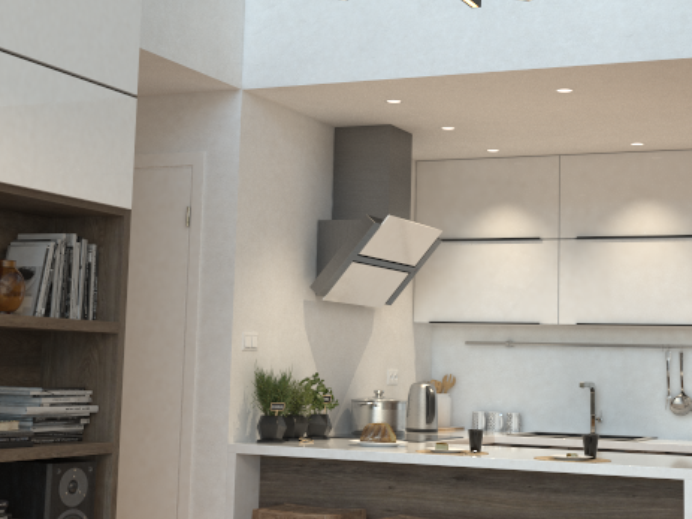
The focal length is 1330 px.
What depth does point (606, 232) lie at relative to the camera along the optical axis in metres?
7.24

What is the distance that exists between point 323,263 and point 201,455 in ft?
3.98

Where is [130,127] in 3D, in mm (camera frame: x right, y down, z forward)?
(-729, -446, 4481)

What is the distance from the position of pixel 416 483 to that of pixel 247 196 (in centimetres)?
146

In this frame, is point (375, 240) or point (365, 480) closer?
point (365, 480)

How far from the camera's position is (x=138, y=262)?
6.02m

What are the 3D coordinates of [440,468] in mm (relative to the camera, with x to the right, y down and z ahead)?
(392, 869, 5567)

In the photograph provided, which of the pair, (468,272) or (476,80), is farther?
(468,272)

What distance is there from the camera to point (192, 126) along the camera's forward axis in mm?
5969

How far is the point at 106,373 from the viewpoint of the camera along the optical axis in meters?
4.46

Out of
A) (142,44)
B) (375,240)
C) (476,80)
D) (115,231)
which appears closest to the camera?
(115,231)

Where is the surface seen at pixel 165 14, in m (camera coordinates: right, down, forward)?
(-0.73, -0.99, 5.31)

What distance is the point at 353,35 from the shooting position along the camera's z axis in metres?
5.66

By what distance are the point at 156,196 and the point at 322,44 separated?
3.41 feet

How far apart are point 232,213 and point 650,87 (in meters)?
1.89

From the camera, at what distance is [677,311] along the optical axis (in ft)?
23.1

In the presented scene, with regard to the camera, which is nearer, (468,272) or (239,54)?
(239,54)

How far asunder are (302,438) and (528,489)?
113cm

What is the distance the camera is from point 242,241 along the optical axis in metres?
5.88

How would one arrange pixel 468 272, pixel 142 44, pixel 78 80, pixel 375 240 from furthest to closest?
pixel 468 272
pixel 375 240
pixel 142 44
pixel 78 80

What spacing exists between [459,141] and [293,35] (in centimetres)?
156

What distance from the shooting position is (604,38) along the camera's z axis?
17.0 feet

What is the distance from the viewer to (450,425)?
7.86 meters
